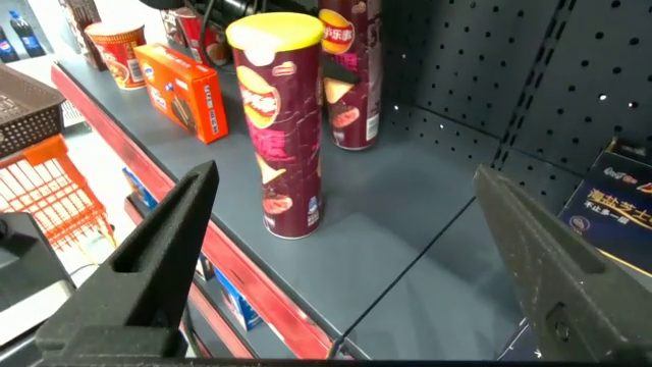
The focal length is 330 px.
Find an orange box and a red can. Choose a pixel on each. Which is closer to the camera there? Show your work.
Orange box: at (181, 82), depth ≈ 44.9 cm
Red can: at (116, 39), depth ≈ 57.3 cm
Depths: 44.9 < 57.3
Answer: orange box
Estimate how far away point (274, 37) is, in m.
0.23
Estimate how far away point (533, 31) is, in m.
0.32
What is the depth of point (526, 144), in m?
0.38
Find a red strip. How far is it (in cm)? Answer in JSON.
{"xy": [307, 341], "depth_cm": 30.4}
